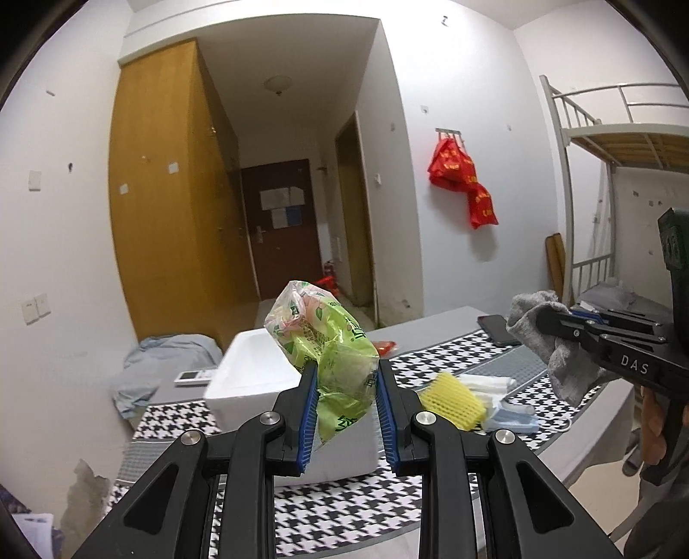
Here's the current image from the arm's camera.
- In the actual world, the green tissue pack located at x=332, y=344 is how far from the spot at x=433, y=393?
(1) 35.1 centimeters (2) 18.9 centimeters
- (1)
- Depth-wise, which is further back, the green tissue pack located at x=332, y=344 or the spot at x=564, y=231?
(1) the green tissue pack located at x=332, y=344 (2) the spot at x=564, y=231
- (2)
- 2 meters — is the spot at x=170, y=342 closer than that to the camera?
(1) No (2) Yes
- (2)
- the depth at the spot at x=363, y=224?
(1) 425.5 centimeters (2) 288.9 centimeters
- (2)
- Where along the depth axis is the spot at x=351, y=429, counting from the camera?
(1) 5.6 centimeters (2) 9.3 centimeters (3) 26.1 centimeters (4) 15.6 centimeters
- (3)
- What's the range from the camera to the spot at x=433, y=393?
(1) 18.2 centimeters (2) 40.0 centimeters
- (2)
